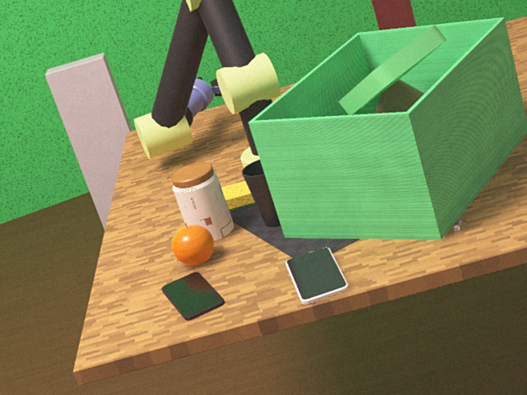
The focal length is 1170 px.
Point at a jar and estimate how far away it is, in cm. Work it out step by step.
Location: (202, 199)
Endpoints: (189, 165), (215, 241)
Span in pixels = √((215 − 189)² + (241 − 165)²) = 80 px
True span ≈ 14.3 cm
Depth = focal length × true span ÷ span in pixels = 1170 × 14.3 ÷ 80 = 209.1 cm
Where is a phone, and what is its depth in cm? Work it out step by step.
Location: (316, 276)
Endpoints: (294, 283), (338, 267)
Span in pixels = √((338 − 294)² + (283 − 267)²) = 47 px
True span ≈ 7.4 cm
Depth = focal length × true span ÷ span in pixels = 1170 × 7.4 ÷ 47 = 184.2 cm
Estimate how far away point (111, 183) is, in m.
4.129
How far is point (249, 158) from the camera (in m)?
2.315
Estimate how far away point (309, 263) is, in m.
1.880
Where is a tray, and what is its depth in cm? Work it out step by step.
Location: (392, 70)
Endpoints: (343, 107), (441, 33)
Span in pixels = √((441 − 343)² + (107 − 33)²) = 123 px
True span ≈ 21.2 cm
Depth = focal length × true span ÷ span in pixels = 1170 × 21.2 ÷ 123 = 201.7 cm
